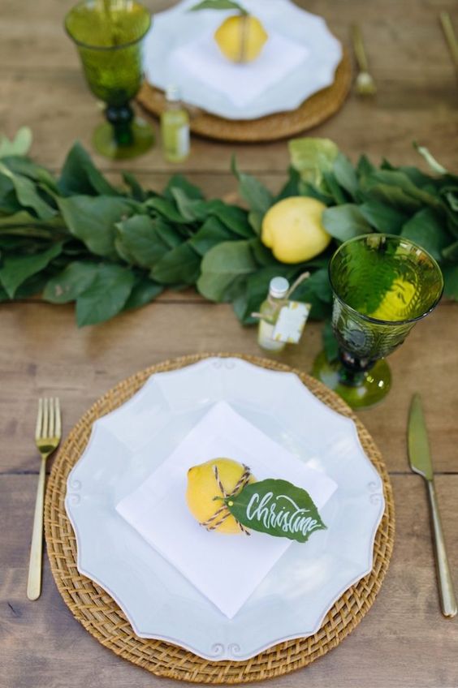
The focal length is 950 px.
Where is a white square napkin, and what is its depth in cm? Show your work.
Location: (202, 546)
Edges: (191, 582), (248, 423)
Size in pixels = √((248 - 191)² + (582 - 423)²) = 169 px
True size ≈ 15.3 cm
Distance from the camera = focal length · true size / size in pixels = 950 · 15.3 / 169 = 86.0 cm
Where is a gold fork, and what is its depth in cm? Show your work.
Location: (45, 449)
Edges: (32, 598), (51, 398)
Size in pixels = √((51 - 32)² + (598 - 398)²) = 201 px
True size ≈ 19.9 cm
Distance from the camera = focal length · true size / size in pixels = 950 · 19.9 / 201 = 94.1 cm
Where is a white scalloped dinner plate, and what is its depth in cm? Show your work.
Location: (296, 566)
Edges: (67, 488), (374, 530)
Size in pixels = √((374 - 67)² + (530 - 488)²) = 310 px
True size ≈ 28.2 cm
Distance from the camera = focal length · true size / size in pixels = 950 · 28.2 / 310 = 86.4 cm
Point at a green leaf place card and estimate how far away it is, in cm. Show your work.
Location: (276, 509)
Edges: (226, 498), (324, 524)
Size in pixels = √((324 - 226)² + (524 - 498)²) = 101 px
True size ≈ 8.5 cm
Distance from the camera = focal length · true size / size in pixels = 950 · 8.5 / 101 = 80.0 cm
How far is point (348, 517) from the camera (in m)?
0.864
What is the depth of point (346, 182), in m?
1.033
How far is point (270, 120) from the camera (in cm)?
119.5
